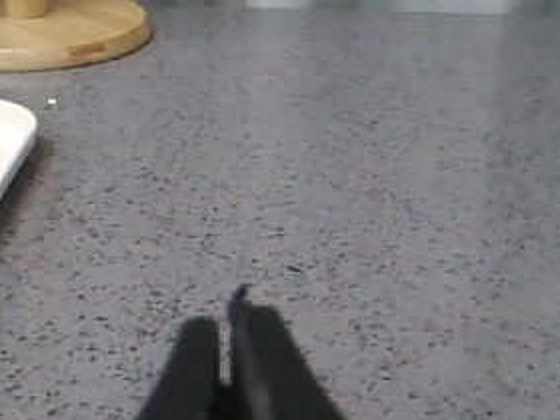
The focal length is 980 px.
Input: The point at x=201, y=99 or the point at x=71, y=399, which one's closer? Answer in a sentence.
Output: Between the point at x=71, y=399 and the point at x=201, y=99, the one more in the foreground is the point at x=71, y=399.
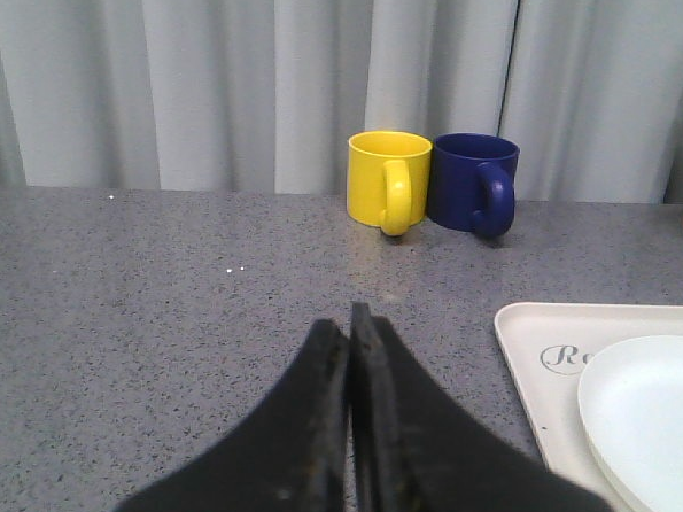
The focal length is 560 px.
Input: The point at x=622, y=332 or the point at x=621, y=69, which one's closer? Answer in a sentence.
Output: Between the point at x=621, y=69 and the point at x=622, y=332, the one more in the foreground is the point at x=622, y=332.
